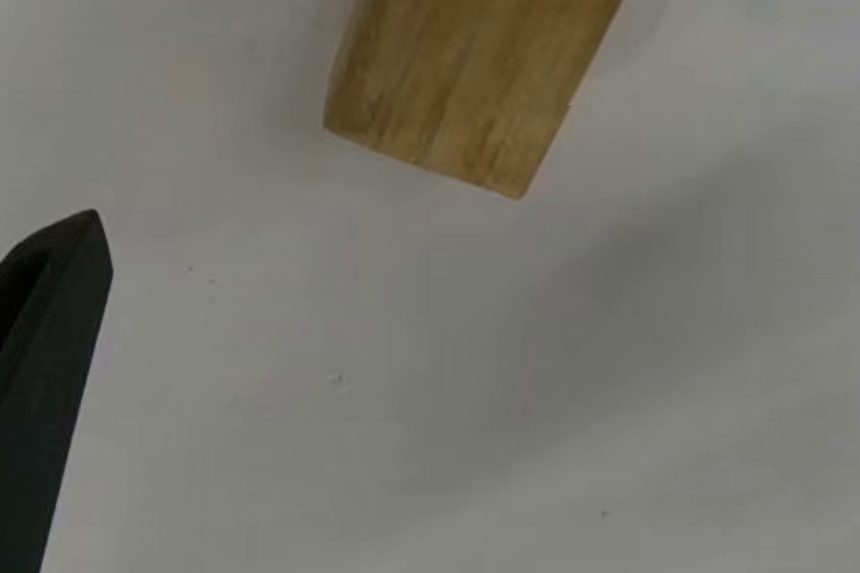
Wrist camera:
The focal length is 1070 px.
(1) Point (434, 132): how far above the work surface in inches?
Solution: Measured up from the work surface, point (434, 132) is at 1.2 inches.
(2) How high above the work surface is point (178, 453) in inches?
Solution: Relative to the work surface, the height of point (178, 453) is 0.0 inches.
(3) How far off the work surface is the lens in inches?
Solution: The camera is 6.2 inches above the work surface.
